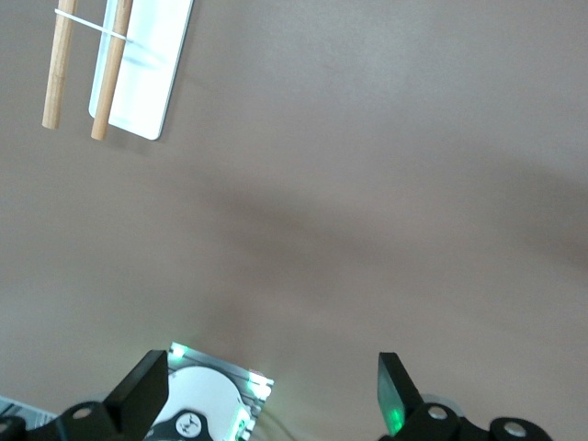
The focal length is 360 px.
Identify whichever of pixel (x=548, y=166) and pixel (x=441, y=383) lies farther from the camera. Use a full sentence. Of pixel (x=548, y=166) and pixel (x=441, y=383), the more distant from the viewpoint is pixel (x=441, y=383).
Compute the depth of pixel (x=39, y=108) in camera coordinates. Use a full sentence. The distance from the camera to pixel (x=39, y=108) is 52 cm.
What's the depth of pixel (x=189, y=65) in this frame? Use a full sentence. Along the camera's viewing axis, pixel (x=189, y=65) is 49 cm out.
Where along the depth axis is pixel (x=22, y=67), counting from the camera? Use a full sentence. The distance from the camera to pixel (x=22, y=67) is 50 cm.
